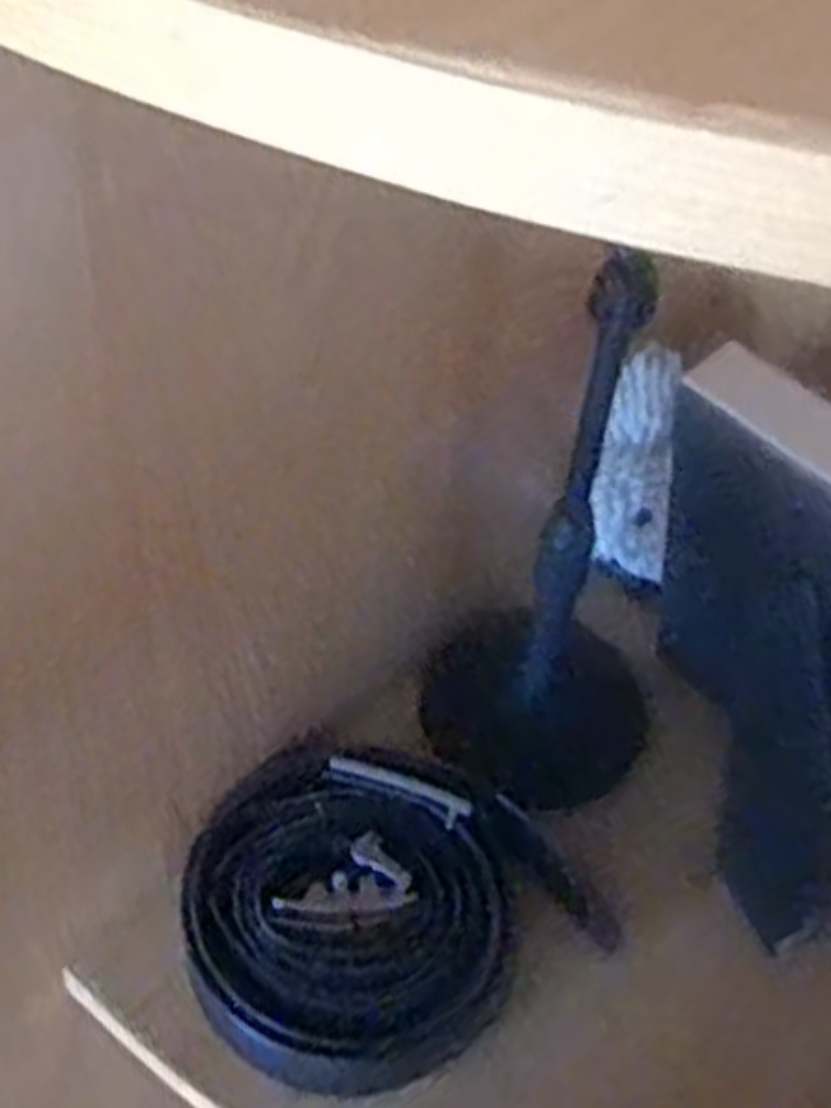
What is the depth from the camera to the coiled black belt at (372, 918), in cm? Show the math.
Edges: (207, 1022), (520, 807)
Real span across the view ≈ 16.4 cm
Apparent span = √((520 − 207)² + (1022 − 807)²) = 380 px
Focal length ≈ 1300 px
Depth = focal length × real span / apparent span = 1300 × 16.4 / 380 = 56.1 cm
